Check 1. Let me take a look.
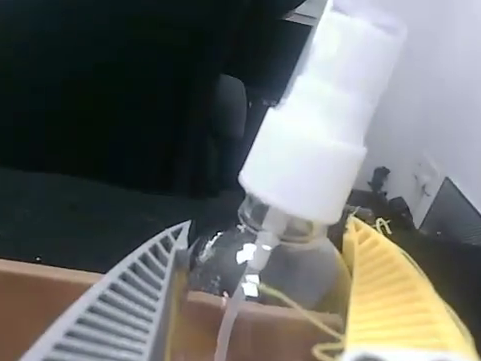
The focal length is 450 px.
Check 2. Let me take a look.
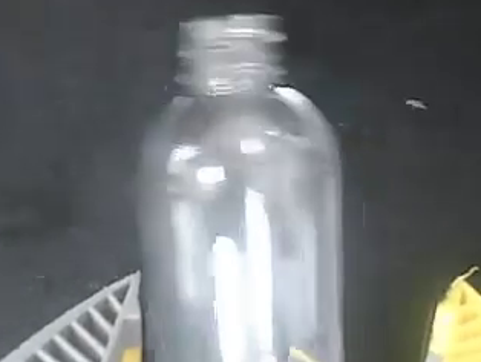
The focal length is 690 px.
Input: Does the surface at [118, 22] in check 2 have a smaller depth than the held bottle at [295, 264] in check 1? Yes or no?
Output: no
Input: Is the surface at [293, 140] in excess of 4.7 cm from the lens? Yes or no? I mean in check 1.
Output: yes
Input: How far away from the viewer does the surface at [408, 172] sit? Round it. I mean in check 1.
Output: around 137 cm
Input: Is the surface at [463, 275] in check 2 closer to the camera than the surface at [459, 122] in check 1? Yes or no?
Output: yes
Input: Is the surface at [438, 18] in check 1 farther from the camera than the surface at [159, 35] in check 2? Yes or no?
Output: yes
